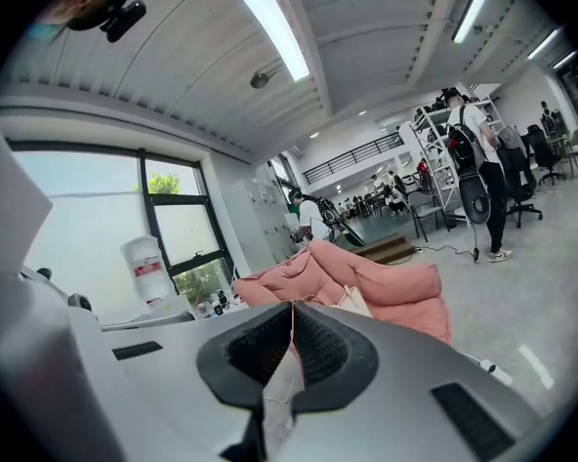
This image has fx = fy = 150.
Input: Of the surface at (174,152) and the surface at (385,310), which is a longer way from the camera? Format: JSON
Output: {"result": "surface at (174,152)"}
Input: Given 300 centimetres, is the surface at (212,307) nearer the camera than that? Format: JSON
Output: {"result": true}
Input: Depth to the surface at (177,123), please. In cm, please. Round it. Format: JSON
Output: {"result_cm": 148}
